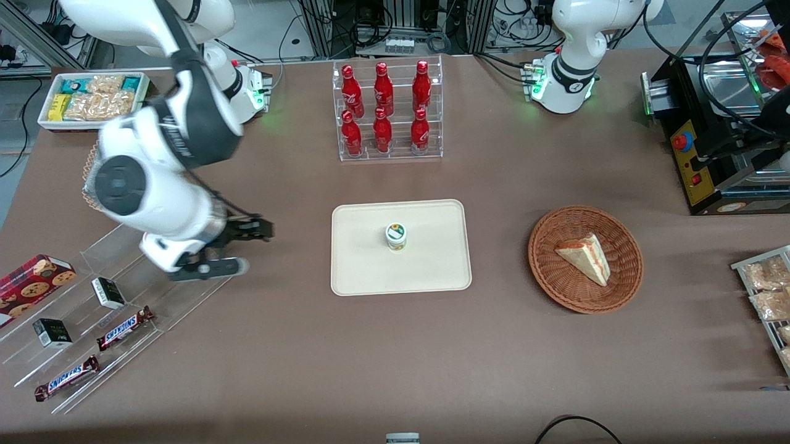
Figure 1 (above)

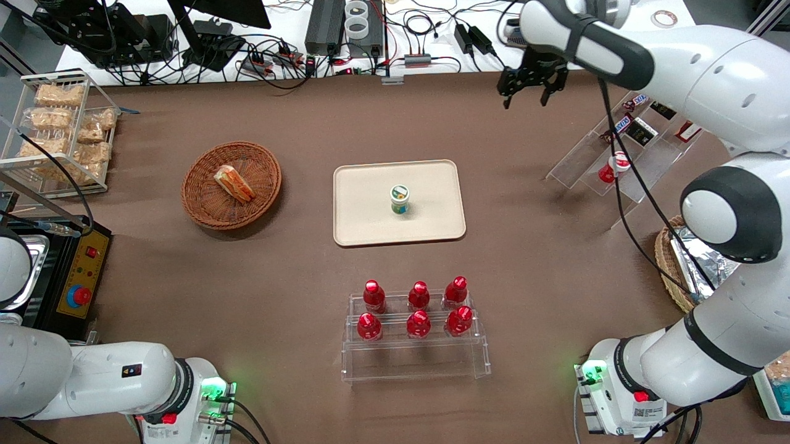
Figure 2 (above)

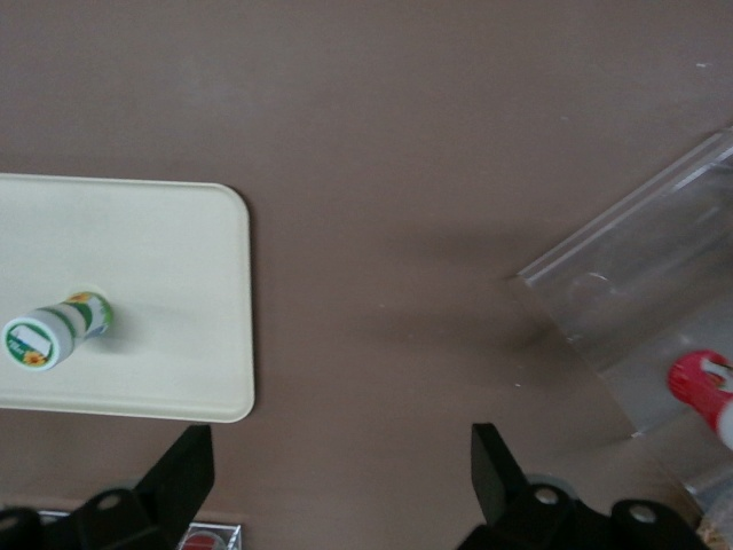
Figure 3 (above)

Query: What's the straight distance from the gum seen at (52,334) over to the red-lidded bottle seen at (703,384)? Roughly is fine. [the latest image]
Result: 591 mm
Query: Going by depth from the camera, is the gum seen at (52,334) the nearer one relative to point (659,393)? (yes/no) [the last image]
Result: yes
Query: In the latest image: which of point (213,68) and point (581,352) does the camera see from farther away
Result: point (581,352)
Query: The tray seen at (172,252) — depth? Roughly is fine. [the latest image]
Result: 456 mm
